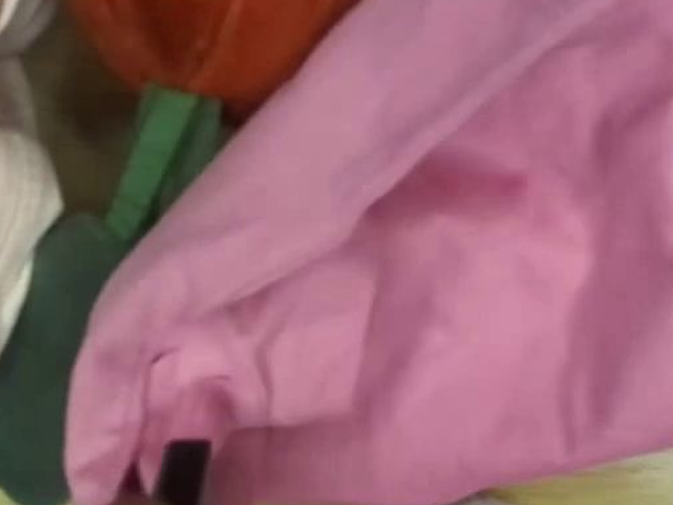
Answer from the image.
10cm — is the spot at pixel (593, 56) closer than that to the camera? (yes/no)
no
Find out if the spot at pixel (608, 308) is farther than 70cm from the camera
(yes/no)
no
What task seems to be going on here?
Possibly handling or picking up cloth
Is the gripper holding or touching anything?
A small dark piece at the bottom edge, possibly a gripper tip, appears to be against the pink cloth.
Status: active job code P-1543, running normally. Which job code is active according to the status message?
P-1543
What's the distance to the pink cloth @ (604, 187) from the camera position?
I'd say 26.4cm.
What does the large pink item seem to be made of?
Soft woven fabric
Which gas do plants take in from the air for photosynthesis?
Carbon dioxide
